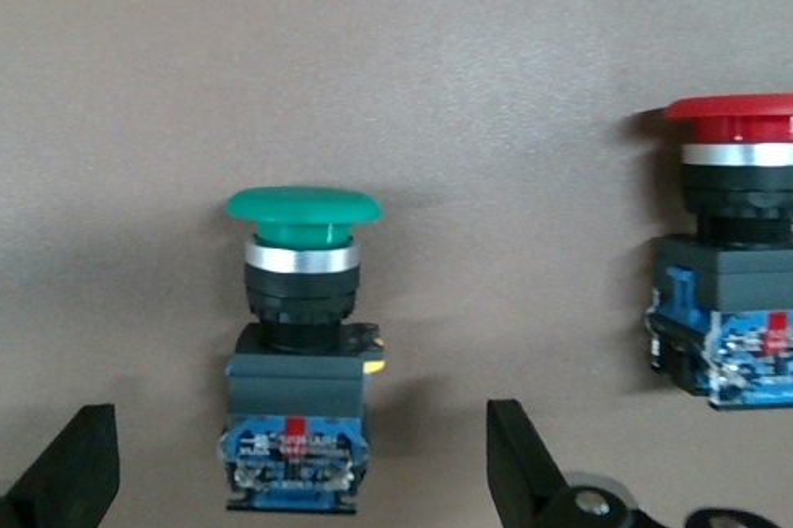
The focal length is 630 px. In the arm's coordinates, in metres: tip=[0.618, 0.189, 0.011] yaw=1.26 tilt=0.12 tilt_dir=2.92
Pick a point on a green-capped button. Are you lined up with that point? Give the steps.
Green-capped button: pixel (298, 218)
Going straight down, the gripper lands at: (302, 413)
Offset right in the image: about 0.000 m
Offset up in the image: about 0.052 m
Image right, in the arm's axes = (cos(yaw), sin(yaw)) = (cos(1.26), sin(1.26)) = (0.306, 0.952)
Image up, in the arm's axes = (-sin(yaw), cos(yaw)) = (-0.952, 0.306)
Move = offset right * image right + offset up * image up = 0.000 * (0.306, 0.952) + 0.052 * (-0.952, 0.306) = (-0.050, 0.016) m
Goal = tip + move = (0.618, 0.189) + (-0.050, 0.016) = (0.568, 0.205) m
Distance to move = sqrt((-0.050)^2 + 0.016^2) = 0.052 m
Lined up (within 0.02 m)? 0.052 >= 0.02, so no
